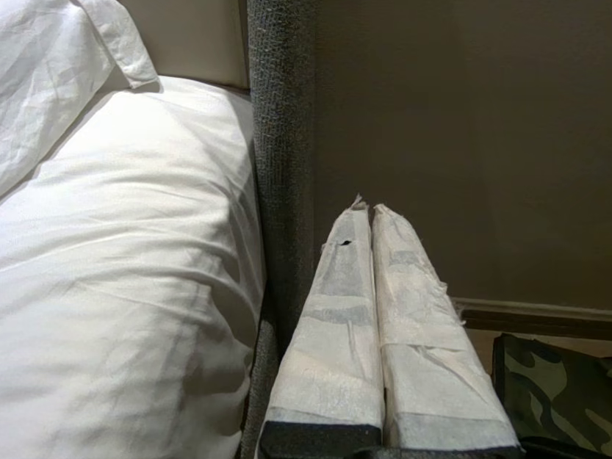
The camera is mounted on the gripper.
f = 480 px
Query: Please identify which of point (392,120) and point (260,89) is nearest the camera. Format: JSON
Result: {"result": "point (260,89)"}
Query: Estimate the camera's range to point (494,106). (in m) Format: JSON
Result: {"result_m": 0.708}
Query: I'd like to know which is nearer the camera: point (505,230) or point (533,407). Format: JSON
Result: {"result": "point (533,407)"}
